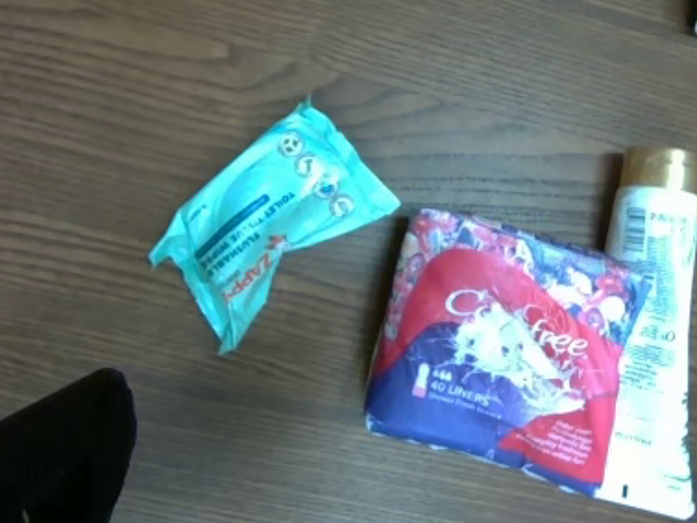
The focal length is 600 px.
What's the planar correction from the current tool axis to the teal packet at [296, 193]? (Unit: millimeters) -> 76 millimeters to the left, 72 millimeters down
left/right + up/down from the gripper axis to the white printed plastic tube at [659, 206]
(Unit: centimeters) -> 12.7 centimeters to the right, 8.3 centimeters down
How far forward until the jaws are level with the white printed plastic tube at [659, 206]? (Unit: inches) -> 9.1 inches
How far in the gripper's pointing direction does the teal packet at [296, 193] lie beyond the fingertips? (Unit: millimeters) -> 225 millimeters
